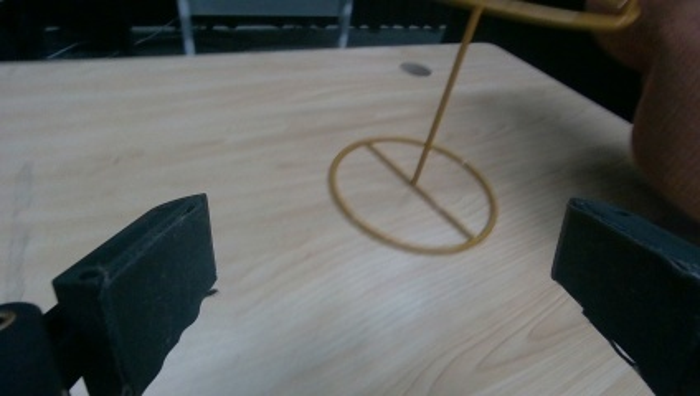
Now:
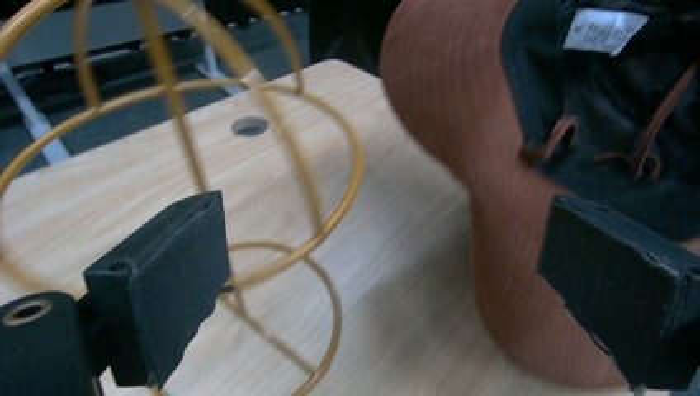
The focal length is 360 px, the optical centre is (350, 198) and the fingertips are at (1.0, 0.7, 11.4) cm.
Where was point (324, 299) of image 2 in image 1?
[480, 196]
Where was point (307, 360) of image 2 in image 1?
[469, 229]
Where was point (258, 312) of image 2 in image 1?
[424, 187]
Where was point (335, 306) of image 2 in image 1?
[492, 203]
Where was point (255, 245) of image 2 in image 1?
[420, 143]
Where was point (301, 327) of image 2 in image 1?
[461, 207]
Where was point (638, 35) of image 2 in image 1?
out of view
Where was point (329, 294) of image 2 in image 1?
[486, 194]
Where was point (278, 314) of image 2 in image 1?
[441, 193]
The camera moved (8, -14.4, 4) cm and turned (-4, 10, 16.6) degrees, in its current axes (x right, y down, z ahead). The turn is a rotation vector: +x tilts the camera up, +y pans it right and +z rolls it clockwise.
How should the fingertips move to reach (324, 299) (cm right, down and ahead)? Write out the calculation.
Match in image 1: (480, 196)
Lens distortion: small
Corrected for the turn = (480, 196) rotated by (4, -10, -16.6) degrees = (405, 145)
Parallax in y = 145 - 299 = -154 px
Pixels from centre = 145 - 198 = -53 px
Depth = (focal length * move down - pixels from centre * move ahead) / parallax = (360 * (-14.4) - (-53) * 4) / (-154) = (-5184 - (-212)) / (-154) = -4972 / (-154) = 32.3 cm
Right of the camera = (x - centre x) * depth / focal length = (324 - 350) * 32.3 / 360 = -2.3 cm
Down from the camera = (y - centre y) * depth / focal length = (299 - 198) * 32.3 / 360 = 9.1 cm
From the fingertips = (right, down, depth) - fingertips = (-2.3, 9.1, 32.3) - (1.0, 0.7, 11.4) = (-3.3, 8.4, 20.9) cm
Between the fingers? no
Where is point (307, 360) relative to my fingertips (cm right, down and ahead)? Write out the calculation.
Match in image 1: (469, 229)
Lens distortion: small
Corrected for the turn = (469, 229) rotated by (4, -10, -16.6) degrees = (403, 178)
Parallax in y = 178 - 360 = -182 px
Pixels from centre = 178 - 198 = -20 px
Depth = (focal length * move down - pixels from centre * move ahead) / parallax = (360 * (-14.4) - (-20) * 4) / (-182) = (-5184 - (-80)) / (-182) = -5104 / (-182) = 28.0 cm
Right of the camera = (x - centre x) * depth / focal length = (307 - 350) * 28.0 / 360 = -3.3 cm
Down from the camera = (y - centre y) * depth / focal length = (360 - 198) * 28.0 / 360 = 12.6 cm
From the fingertips = (right, down, depth) - fingertips = (-3.3, 12.6, 28.0) - (1.0, 0.7, 11.4) = (-4.3, 11.9, 16.6) cm
Between the fingers? no
